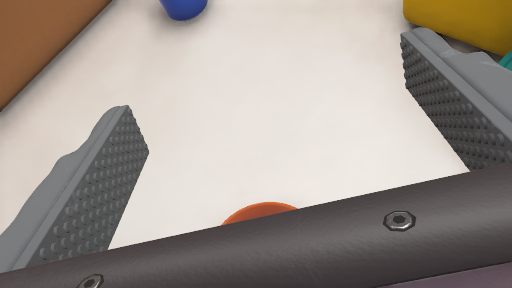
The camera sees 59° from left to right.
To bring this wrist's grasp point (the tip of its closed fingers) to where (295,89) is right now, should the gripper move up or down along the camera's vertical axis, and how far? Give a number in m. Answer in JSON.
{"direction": "up", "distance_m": 0.040}

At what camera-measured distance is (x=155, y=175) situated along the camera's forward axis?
0.477 metres

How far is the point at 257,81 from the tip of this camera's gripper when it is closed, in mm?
327

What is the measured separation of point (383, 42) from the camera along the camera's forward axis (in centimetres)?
49.2

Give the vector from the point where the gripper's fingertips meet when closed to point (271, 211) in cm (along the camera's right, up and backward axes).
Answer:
(0.9, -7.6, -19.6)

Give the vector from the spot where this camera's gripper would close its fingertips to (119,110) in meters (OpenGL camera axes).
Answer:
(-0.059, -0.006, 0.003)

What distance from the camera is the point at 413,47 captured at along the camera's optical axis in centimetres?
15.7

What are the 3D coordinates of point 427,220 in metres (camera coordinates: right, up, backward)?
(0.025, -0.011, -0.066)

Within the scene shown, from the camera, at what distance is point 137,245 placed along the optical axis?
0.080 metres

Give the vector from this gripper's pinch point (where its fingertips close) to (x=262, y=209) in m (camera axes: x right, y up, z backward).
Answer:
(0.001, -0.074, -0.195)

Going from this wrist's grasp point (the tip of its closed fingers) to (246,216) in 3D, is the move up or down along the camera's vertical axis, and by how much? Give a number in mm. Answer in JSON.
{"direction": "down", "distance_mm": 81}

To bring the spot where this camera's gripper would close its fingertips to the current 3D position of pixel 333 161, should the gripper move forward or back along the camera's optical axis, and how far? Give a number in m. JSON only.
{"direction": "forward", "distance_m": 0.251}

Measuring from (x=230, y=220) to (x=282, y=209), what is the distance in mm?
44

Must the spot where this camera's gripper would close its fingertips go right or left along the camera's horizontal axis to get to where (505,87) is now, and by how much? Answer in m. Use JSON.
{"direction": "right", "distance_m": 0.058}

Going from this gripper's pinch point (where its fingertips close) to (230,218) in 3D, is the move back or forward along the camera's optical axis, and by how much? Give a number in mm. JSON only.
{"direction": "forward", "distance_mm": 192}

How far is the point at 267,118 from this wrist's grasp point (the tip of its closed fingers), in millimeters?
295

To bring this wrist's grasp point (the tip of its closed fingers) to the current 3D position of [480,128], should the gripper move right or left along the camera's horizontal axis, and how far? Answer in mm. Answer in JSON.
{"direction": "right", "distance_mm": 51}

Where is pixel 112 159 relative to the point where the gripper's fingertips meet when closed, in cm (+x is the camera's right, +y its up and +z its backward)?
(-5.5, -2.5, 2.4)
